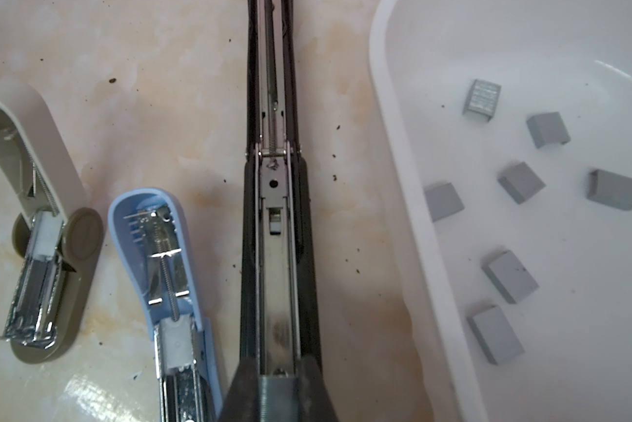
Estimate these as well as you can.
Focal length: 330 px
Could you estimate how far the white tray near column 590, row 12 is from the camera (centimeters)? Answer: 15.3 cm
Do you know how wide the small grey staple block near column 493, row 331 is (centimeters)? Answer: 1.5 cm
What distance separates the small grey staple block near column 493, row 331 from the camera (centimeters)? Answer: 13.4 cm
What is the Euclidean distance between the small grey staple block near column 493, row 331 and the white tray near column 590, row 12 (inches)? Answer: 5.7 in
